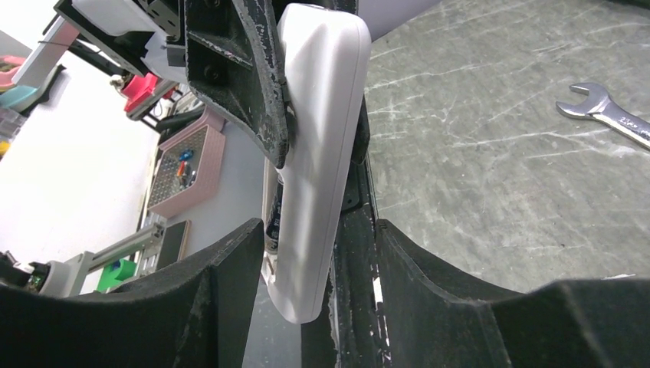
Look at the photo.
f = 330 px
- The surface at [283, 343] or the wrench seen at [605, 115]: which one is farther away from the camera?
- The surface at [283, 343].
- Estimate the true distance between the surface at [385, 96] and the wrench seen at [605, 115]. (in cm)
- Roughly 29.2 cm.
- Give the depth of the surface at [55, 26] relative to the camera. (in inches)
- Roughly 28.5 in.
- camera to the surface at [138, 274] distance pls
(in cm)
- Roughly 72.7 cm.
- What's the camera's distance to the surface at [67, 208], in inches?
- Roughly 87.9 in.
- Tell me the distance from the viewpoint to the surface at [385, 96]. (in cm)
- Roughly 54.5 cm.
